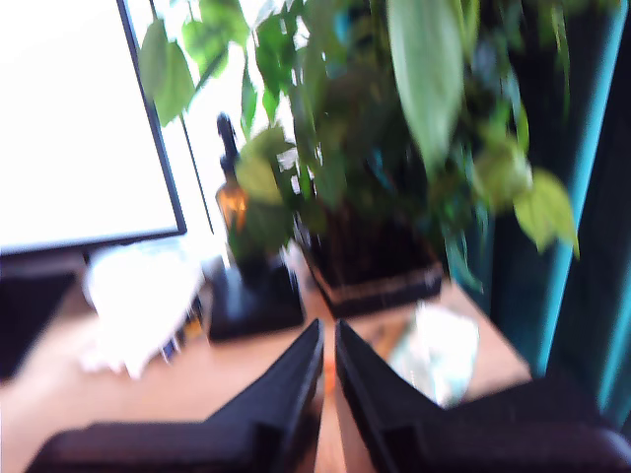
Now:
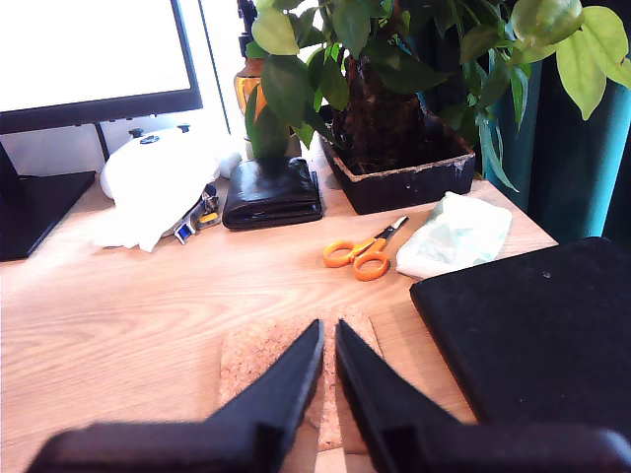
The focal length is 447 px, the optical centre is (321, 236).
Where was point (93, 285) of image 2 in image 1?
[83, 418]
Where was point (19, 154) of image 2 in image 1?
out of view
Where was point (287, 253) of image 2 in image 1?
hidden
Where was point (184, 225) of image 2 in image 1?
[170, 341]
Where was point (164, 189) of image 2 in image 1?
[149, 308]
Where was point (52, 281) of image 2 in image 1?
[42, 413]
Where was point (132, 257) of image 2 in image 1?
[120, 381]
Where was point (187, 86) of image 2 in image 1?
[174, 221]
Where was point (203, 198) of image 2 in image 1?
[188, 312]
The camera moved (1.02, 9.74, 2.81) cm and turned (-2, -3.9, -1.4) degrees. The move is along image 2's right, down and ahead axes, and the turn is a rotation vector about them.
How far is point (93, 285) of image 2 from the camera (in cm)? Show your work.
Same point in image 1: (83, 418)
Lens distortion: small
Without the rotation = (83, 418) rotated by (2, 3.9, 1.4) degrees = (120, 389)
Parallax in y = 389 - 285 = 104 px
Pixels from centre = 389 - 236 = 153 px
Depth = (focal length · move down - pixels from centre · move ahead) / parallax = (447 · 9.74 - 153 · 2.81) / 104 = (4353.78 - 429.93) / 104 = 3923.85 / 104 = 37.7 cm
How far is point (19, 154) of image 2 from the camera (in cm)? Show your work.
Same point in image 1: out of view, so can't triangulate
Estimated depth ≈ 57.7 cm
